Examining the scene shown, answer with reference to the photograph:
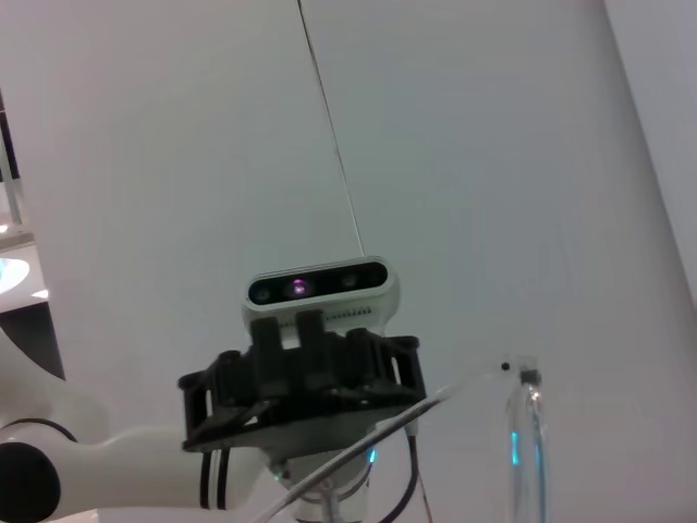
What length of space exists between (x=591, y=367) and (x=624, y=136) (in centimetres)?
28.3

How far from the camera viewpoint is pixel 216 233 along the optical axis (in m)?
0.805

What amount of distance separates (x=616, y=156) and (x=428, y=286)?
27.6 centimetres

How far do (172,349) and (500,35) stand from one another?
54.6 centimetres

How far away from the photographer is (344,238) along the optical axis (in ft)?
2.640

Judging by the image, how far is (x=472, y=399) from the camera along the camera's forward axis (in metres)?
0.809

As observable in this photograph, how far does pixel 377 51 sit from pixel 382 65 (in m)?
0.018

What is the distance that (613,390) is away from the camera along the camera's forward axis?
0.809m

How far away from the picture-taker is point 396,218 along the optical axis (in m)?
0.805

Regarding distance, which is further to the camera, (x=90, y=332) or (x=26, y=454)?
(x=90, y=332)

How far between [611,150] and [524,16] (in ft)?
0.629

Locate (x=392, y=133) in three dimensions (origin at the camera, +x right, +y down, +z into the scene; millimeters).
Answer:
(45, -157, 801)

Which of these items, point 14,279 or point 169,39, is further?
point 14,279

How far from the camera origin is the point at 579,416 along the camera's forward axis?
2.653ft

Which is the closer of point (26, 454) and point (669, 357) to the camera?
point (26, 454)

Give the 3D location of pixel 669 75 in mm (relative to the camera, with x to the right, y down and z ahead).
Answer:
(335, -200, 712)

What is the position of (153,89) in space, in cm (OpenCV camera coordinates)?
(-24.5, -20.9, 80.2)

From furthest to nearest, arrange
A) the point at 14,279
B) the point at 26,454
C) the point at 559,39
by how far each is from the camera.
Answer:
the point at 14,279 → the point at 559,39 → the point at 26,454

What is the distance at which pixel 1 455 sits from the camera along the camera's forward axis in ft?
1.350

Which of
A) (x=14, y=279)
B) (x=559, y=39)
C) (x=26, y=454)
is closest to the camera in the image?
(x=26, y=454)

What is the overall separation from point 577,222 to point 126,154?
554 mm

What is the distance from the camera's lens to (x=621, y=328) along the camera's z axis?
81.0 cm

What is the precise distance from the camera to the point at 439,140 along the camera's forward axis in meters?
0.802
